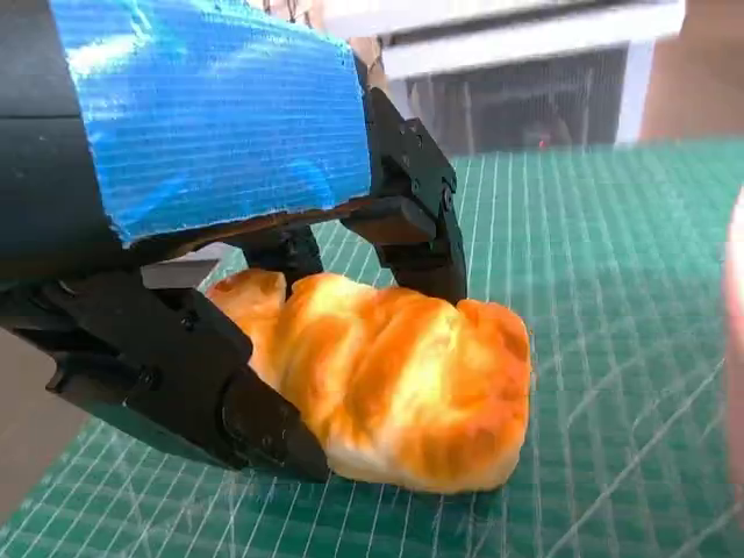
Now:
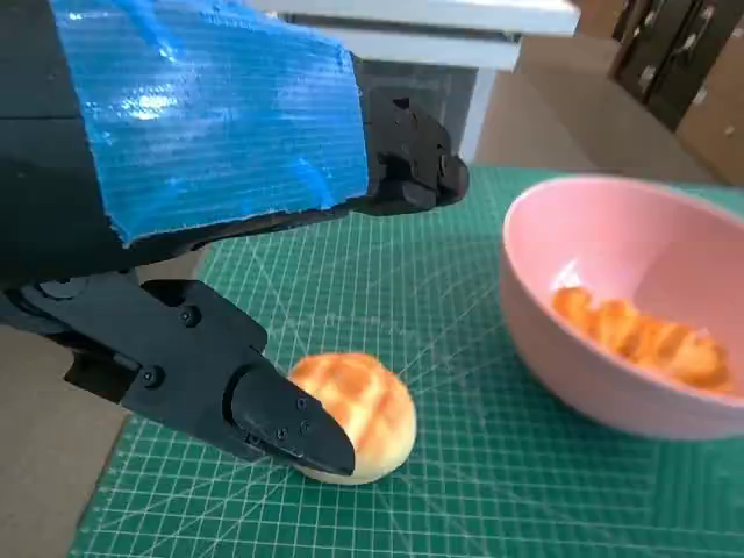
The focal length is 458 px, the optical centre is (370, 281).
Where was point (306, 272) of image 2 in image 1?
hidden
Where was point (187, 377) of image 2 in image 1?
on the gripper
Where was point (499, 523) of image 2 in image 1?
out of view
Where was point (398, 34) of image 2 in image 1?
[509, 28]
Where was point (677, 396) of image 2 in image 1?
out of view
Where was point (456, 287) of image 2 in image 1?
[604, 390]
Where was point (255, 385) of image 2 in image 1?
on the gripper
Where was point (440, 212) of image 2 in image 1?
[564, 230]
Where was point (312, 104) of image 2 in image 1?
moved
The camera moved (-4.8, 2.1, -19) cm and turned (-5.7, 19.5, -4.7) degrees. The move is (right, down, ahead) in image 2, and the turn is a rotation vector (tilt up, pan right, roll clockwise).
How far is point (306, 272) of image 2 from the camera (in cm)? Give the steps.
In image 1: hidden, so can't triangulate
Estimated depth ≈ 36.9 cm
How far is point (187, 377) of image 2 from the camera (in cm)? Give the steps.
In image 1: it moves with the camera, so can't triangulate
Estimated depth ≈ 8.1 cm
